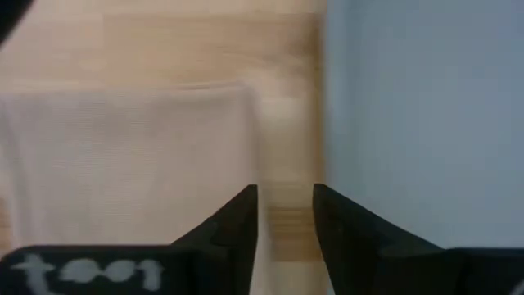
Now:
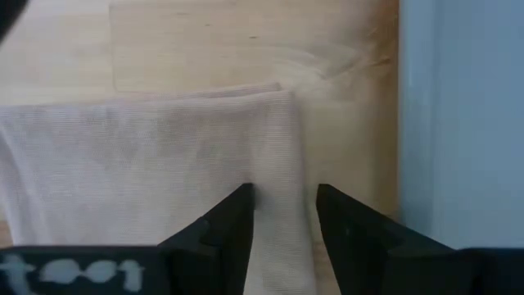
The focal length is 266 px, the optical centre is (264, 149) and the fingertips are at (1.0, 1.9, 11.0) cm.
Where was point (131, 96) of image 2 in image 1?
[120, 88]
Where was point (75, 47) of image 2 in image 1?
[72, 48]
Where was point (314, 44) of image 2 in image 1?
[264, 52]
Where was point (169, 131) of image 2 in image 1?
[152, 116]
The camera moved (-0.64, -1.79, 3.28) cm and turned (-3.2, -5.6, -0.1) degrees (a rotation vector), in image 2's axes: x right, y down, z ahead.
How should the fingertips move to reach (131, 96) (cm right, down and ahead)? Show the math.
Same point in image 1: (120, 88)
Lens distortion: small
With the camera's turn undone = (120, 88) rotated by (3.2, 5.6, 0.1) degrees = (150, 75)
Shift in y = 75 - 96 = -21 px
Pixels from centre = 75 - 149 = -74 px
Depth = (focal length · move down - pixels from centre · move ahead) / shift = (266 · (-1.79) - (-74) · 3.28) / (-21) = (-476.14 - (-242.72)) / (-21) = -233.42 / (-21) = 11.1 cm
Right of the camera = (x - centre x) · depth / focal length = (131 - 264) · 11.1 / 266 = -5.5 cm
Down from the camera = (y - centre y) · depth / focal length = (96 - 149) · 11.1 / 266 = -2.2 cm
From the fingertips = (right, down, depth) - fingertips = (-5.5, -2.2, 11.1) - (1.0, 1.9, 11.0) = (-6.5, -4.1, 0.1) cm
Between the fingers? no
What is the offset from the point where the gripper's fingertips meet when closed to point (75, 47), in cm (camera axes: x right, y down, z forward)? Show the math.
Same point in image 1: (72, 48)
Lens distortion: small
With the camera's turn undone = (72, 48) rotated by (3.2, 5.6, 0.1) degrees = (106, 37)
Shift in x = 106 - 75 = 31 px
Pixels from centre = 106 - 264 = -158 px
Depth = (focal length · move right - pixels from centre · move ahead) / shift = (266 · (-0.64) - (-158) · 3.28) / 31 = (-170.24 - (-518.24)) / 31 = 348 / 31 = 11.2 cm
Right of the camera ≈ -8.1 cm
Down from the camera ≈ -4.4 cm
From the fingertips = (right, down, depth) - fingertips = (-8.1, -4.4, 11.2) - (1.0, 1.9, 11.0) = (-9.1, -6.3, 0.2) cm
Between the fingers? no
